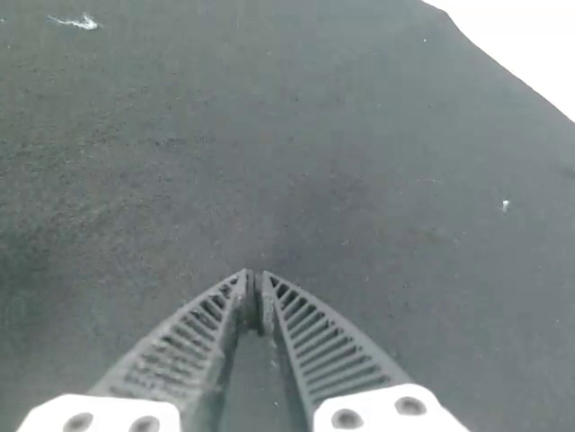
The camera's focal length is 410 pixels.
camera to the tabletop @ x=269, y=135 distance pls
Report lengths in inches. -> 9.1 in
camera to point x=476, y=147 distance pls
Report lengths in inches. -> 10.1 in
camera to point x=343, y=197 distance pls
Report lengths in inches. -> 8.7 in
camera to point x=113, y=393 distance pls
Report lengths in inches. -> 3.2 in
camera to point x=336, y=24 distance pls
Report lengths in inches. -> 11.3 in
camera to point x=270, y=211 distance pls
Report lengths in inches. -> 8.2 in
